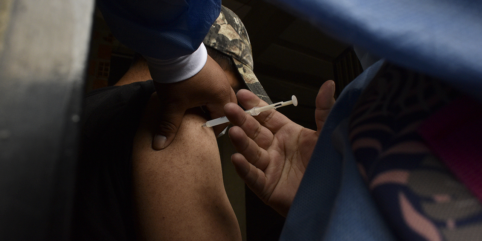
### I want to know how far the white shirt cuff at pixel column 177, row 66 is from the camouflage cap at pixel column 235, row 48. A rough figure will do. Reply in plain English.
Going straight from the white shirt cuff at pixel column 177, row 66 to the camouflage cap at pixel column 235, row 48 covers 8 inches.

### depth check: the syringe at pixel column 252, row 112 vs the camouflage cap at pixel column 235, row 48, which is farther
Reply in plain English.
Comparing how far the syringe at pixel column 252, row 112 and the camouflage cap at pixel column 235, row 48 are from the camera, the farther is the camouflage cap.

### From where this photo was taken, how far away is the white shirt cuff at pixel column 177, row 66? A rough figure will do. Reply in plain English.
The white shirt cuff at pixel column 177, row 66 appears at a camera distance of 14 inches.

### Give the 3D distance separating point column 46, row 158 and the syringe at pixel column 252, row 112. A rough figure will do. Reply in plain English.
The actual distance between point column 46, row 158 and the syringe at pixel column 252, row 112 is close to 10 inches.

